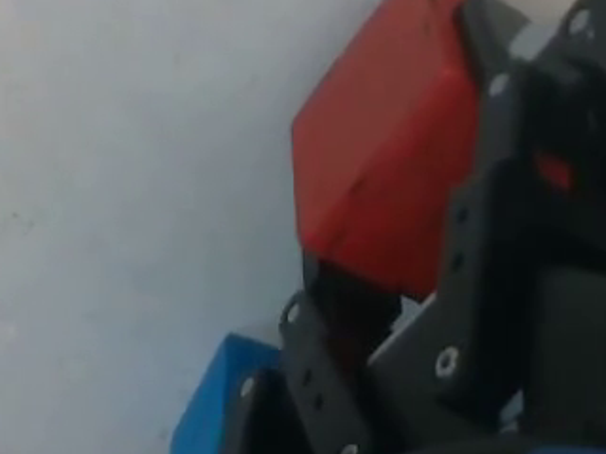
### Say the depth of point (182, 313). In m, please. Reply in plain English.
Looks like 0.34 m.

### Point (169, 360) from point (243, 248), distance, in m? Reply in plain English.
Around 0.05 m, point to point.

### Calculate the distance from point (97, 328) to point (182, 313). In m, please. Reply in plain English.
Close to 0.03 m.

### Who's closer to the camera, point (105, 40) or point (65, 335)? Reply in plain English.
Point (105, 40) is nearer.

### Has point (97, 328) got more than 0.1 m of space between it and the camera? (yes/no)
yes

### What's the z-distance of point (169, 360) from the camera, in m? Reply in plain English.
I'd estimate 0.35 m.

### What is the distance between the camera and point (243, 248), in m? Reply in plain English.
0.33 m.

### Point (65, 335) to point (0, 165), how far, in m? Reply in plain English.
~0.06 m

